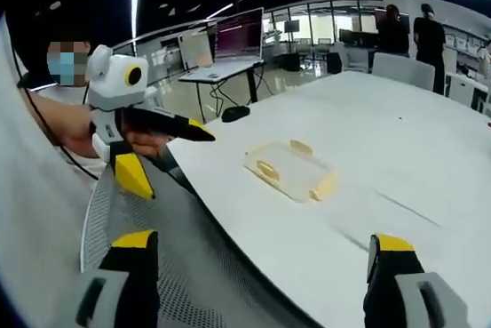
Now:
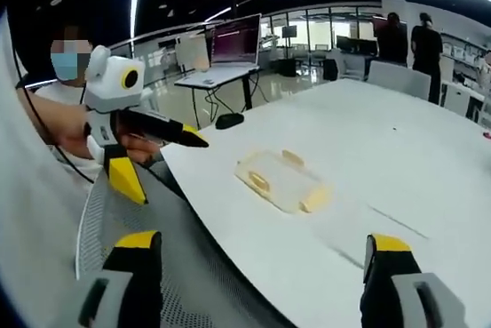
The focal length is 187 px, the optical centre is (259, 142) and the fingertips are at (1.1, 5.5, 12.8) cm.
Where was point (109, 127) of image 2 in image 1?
[114, 125]
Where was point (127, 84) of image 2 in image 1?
[131, 81]
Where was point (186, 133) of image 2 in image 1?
[192, 128]
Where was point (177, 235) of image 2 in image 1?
[185, 230]
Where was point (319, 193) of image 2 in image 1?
[328, 181]
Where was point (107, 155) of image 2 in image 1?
[113, 151]
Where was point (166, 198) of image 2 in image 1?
[174, 193]
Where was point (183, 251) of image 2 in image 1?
[191, 246]
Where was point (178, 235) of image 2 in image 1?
[186, 230]
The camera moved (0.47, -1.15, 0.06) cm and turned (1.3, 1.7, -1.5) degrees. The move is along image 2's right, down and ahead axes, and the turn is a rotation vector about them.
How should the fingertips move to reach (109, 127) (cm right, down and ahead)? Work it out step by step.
In image 1: (114, 125)
Lens distortion: too large to triangulate
Depth ≈ 16.1 cm
Right of the camera ≈ -17.0 cm
Down from the camera ≈ -1.6 cm
From the fingertips = (right, down, depth) - fingertips = (-17.0, -1.6, 16.1) - (1.1, 5.5, 12.8) = (-18.1, -7.1, 3.3) cm
Between the fingers? no
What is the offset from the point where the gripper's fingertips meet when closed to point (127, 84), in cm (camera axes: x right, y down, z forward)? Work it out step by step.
In image 1: (131, 81)
Lens distortion: too large to triangulate
Depth ≈ 17.5 cm
Right of the camera ≈ -15.9 cm
Down from the camera ≈ -7.0 cm
From the fingertips = (right, down, depth) - fingertips = (-15.9, -7.0, 17.5) - (1.1, 5.5, 12.8) = (-17.0, -12.5, 4.7) cm
Between the fingers? no
